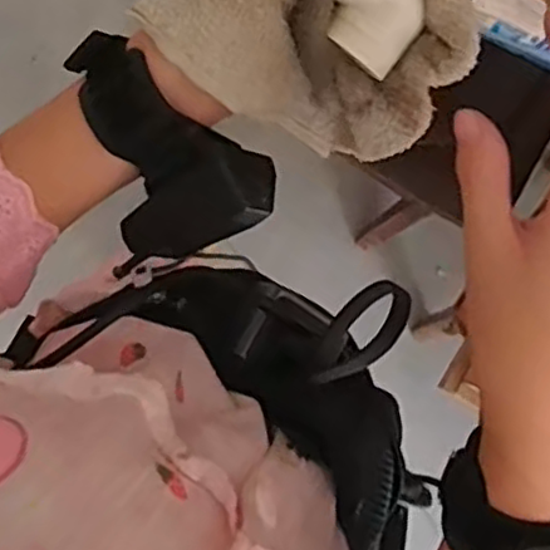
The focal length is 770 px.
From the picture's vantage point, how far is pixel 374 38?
1.001ft

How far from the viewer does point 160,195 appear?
0.332 metres

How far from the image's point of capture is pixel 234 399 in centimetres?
37.1

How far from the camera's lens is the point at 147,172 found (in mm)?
328

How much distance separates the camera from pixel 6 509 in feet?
0.700

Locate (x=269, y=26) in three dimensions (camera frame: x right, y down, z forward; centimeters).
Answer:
(-0.2, -9.8, 29.4)

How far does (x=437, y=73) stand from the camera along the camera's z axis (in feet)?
1.004

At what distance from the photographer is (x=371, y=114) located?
13.19 inches

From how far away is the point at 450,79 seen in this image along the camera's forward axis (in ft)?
1.017

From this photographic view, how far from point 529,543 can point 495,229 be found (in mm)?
104

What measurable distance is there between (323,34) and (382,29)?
0.077 ft

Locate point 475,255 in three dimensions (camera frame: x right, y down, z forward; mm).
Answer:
(64, -7, 257)

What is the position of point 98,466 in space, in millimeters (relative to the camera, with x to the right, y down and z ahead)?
(-55, 58, 245)

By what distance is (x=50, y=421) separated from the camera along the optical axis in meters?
0.260

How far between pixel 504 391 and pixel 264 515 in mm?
103

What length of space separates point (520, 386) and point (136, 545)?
12.9 cm
